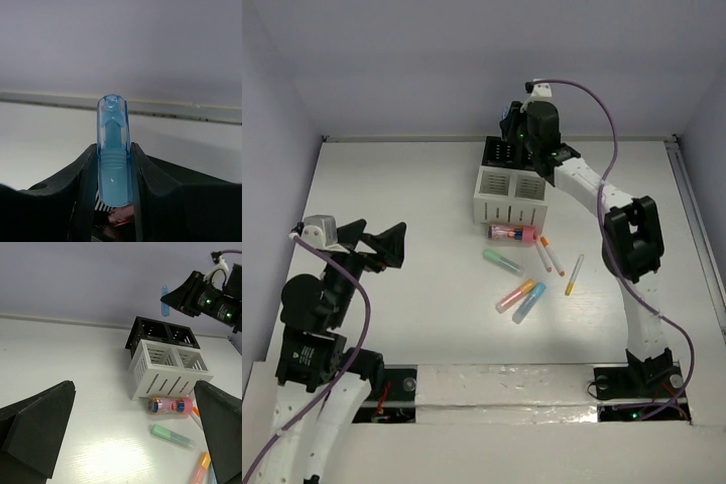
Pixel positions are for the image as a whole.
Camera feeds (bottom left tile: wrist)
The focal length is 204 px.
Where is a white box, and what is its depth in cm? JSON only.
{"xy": [169, 370], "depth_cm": 48.4}
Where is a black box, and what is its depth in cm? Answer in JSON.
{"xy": [161, 332], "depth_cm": 63.7}
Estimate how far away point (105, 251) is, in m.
0.60
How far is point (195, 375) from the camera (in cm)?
51.1
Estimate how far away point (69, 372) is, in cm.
54.3
